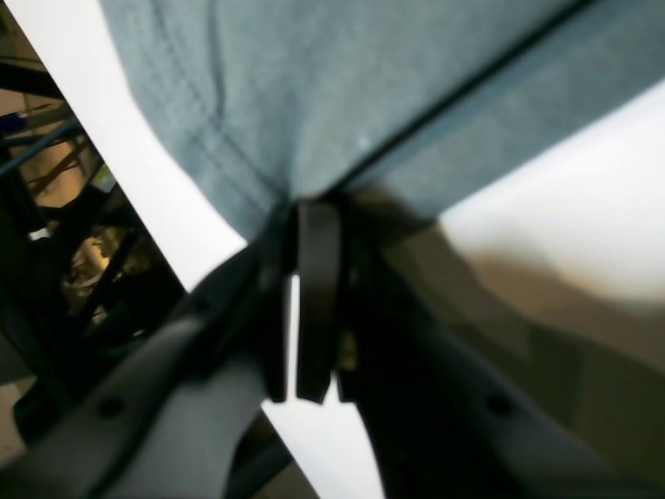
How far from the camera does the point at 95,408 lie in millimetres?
62

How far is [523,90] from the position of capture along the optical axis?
3.43 inches

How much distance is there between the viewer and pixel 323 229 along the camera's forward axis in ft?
0.322

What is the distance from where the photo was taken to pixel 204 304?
8.5cm

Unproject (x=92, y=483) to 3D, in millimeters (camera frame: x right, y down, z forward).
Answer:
(-28, 27, 52)

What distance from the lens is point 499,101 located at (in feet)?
0.296

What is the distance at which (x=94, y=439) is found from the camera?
0.058 meters

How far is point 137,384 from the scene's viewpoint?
0.066m

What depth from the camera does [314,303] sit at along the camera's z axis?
0.091 meters

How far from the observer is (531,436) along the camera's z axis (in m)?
0.059
